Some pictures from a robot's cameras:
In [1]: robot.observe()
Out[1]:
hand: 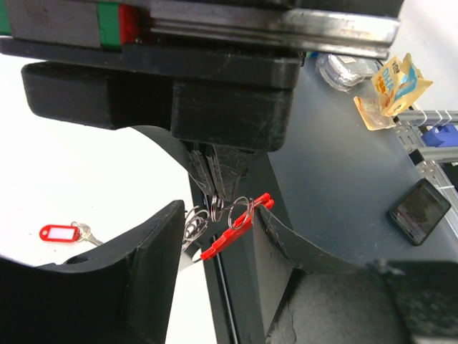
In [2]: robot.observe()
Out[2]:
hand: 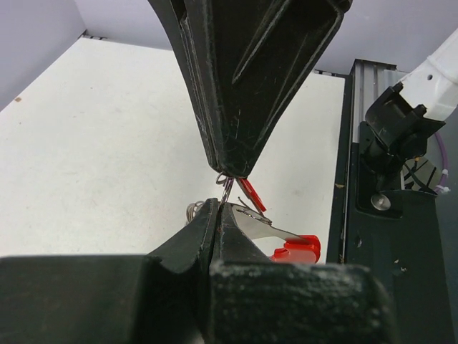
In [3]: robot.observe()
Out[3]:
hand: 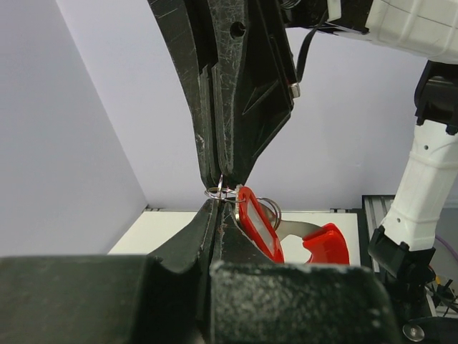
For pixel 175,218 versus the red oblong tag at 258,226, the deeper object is pixel 175,218.
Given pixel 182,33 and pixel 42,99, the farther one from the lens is pixel 42,99.
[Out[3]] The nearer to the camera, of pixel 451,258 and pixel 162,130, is pixel 451,258.
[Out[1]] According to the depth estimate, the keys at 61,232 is 37.3 cm from the camera.
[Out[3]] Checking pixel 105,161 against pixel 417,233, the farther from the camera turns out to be pixel 105,161.
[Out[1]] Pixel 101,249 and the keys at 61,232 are 34.7 cm apart.
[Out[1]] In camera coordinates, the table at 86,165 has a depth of 43.3 cm.
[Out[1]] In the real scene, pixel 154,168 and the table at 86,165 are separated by 10.4 cm, point to point.
